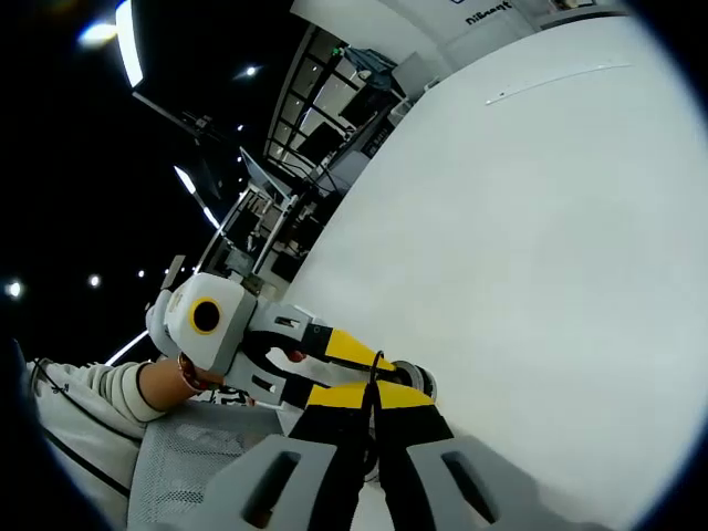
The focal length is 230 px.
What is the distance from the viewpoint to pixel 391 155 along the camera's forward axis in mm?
535

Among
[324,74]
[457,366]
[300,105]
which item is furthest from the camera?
[300,105]

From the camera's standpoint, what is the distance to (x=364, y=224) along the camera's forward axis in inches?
15.79

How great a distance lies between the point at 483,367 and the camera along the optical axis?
0.371 ft

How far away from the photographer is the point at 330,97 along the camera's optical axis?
3.15 metres

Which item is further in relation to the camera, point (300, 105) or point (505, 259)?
point (300, 105)

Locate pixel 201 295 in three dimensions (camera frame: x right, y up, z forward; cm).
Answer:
(-11.7, -1.8, 13.9)

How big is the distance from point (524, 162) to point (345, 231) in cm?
35.4

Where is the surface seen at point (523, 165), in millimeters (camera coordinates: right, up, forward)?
(146, 97, 162)

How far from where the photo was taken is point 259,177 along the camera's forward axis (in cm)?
74.8

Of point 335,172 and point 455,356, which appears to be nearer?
point 455,356

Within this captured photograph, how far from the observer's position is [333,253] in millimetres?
443

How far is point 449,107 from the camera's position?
41.7cm

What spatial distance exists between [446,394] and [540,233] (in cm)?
12.0

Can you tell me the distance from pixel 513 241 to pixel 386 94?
2607 millimetres

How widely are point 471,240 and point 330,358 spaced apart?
0.464ft

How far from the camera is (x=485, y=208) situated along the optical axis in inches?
7.14
